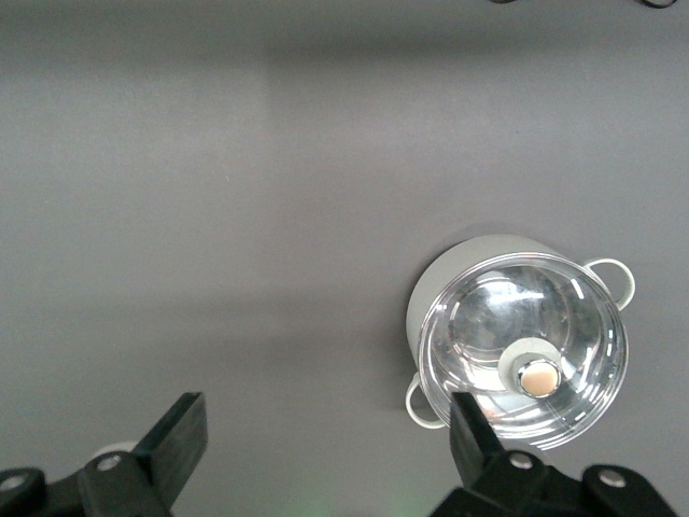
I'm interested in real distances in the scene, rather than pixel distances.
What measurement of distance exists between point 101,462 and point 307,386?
0.560 m

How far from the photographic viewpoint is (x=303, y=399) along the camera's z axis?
25.74 inches

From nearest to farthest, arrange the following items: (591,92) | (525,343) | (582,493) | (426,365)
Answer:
(582,493) < (525,343) < (426,365) < (591,92)

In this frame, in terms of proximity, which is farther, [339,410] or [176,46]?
[339,410]

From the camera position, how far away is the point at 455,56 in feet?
1.793

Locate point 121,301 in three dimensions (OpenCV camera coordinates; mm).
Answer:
(-347, 63, 634)

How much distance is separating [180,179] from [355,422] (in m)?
0.455

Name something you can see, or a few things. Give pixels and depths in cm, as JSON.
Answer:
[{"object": "pot", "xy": [517, 343], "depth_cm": 45.2}]

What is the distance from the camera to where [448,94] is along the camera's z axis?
21.89 inches

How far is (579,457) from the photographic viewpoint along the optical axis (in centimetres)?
65.3

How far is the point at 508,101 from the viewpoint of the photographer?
55.5cm

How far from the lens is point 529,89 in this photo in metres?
0.550

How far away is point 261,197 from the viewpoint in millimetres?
595

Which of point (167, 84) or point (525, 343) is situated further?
point (167, 84)

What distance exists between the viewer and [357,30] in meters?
0.545

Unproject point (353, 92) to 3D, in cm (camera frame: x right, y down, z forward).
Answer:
(0.8, -22.7, 56.1)

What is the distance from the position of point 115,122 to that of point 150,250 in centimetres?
18.6

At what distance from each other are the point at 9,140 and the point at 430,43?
607 millimetres
